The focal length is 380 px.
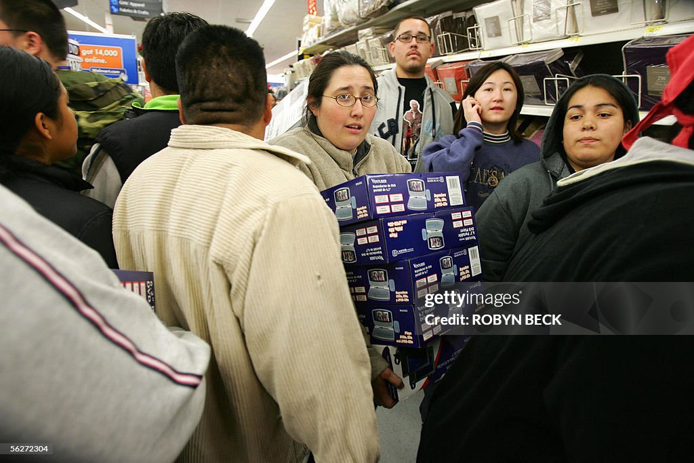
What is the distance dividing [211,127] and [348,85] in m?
0.77

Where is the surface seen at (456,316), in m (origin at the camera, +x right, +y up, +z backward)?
(0.33, -0.26, -1.15)

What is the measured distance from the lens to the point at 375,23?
3967mm

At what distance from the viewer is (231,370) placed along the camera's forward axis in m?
0.83

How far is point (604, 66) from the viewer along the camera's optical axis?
246 cm

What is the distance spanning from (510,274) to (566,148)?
89 cm

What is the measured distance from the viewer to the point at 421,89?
2.66m

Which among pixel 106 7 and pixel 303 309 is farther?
pixel 106 7

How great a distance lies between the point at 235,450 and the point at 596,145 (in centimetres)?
165

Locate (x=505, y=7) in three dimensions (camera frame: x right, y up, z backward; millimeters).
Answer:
(937, 1322, -2258)

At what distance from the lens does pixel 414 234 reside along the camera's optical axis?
108cm

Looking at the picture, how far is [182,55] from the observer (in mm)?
920

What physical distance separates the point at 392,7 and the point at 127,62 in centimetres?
392

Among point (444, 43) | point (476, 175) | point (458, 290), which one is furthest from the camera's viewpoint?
point (444, 43)

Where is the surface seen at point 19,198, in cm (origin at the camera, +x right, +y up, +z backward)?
(-32, 3, -38)

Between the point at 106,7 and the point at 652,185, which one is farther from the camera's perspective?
the point at 106,7

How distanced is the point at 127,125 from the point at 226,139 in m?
0.81

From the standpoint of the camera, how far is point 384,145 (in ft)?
5.77

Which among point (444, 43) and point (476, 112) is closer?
point (476, 112)

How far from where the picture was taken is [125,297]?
0.45 metres

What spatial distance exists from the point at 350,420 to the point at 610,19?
7.05 ft

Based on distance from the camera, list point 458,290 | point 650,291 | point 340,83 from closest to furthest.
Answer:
point 650,291 < point 458,290 < point 340,83

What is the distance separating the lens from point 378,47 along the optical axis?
3.79 metres
